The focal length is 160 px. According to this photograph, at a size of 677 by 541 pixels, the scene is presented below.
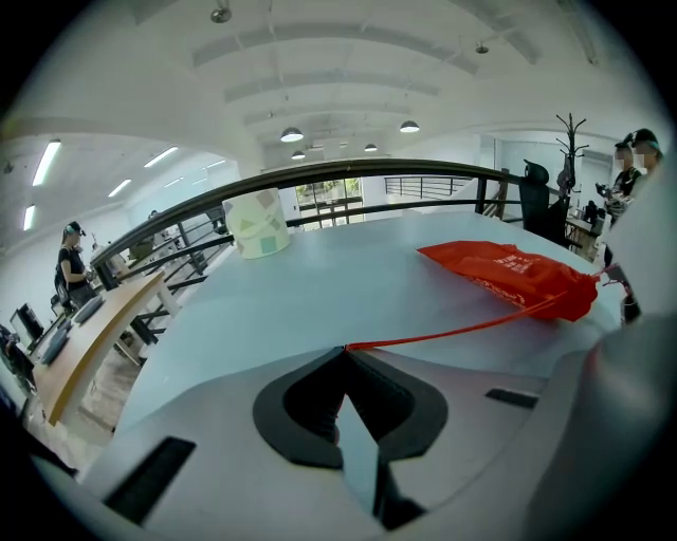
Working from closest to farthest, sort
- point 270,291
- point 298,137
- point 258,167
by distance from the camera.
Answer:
point 270,291 < point 298,137 < point 258,167

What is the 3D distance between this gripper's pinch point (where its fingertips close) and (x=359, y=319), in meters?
0.10

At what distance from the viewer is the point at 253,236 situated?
1.366ft

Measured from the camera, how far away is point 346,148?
514.2 centimetres

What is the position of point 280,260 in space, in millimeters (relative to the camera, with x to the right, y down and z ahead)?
(-156, -20, 405)

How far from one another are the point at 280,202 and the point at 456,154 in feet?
17.44

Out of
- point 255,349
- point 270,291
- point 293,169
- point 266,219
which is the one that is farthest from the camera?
point 293,169

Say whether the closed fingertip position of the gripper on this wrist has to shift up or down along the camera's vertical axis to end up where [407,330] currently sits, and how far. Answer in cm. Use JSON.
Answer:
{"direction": "down", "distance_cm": 2.3}

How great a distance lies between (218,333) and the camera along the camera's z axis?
7.93 inches

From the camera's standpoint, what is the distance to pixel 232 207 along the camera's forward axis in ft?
1.22

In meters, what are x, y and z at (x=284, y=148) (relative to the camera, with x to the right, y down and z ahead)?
(-1.978, -4.213, 4.673)

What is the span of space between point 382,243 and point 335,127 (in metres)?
6.07

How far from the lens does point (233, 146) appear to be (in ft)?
9.97

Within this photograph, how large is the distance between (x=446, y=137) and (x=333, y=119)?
3.48 metres

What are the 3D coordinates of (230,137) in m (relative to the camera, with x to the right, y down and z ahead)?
(-2.691, -3.186, 2.776)

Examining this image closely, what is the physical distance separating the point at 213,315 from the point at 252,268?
168 mm

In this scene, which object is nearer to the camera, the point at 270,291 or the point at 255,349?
the point at 255,349

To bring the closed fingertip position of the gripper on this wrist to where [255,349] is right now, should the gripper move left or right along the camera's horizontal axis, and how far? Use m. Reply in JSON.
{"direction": "left", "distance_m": 0.117}

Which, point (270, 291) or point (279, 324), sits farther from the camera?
point (270, 291)

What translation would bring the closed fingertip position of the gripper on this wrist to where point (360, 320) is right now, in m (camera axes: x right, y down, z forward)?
(0.018, 0.017, 0.095)

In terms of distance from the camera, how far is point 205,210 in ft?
1.88

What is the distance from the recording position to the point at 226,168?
3.63 meters

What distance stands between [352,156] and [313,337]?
22.796ft

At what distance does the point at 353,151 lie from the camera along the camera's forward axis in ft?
17.40

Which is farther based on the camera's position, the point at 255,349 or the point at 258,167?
the point at 258,167

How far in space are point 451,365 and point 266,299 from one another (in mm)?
286

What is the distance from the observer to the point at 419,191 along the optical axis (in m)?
4.88
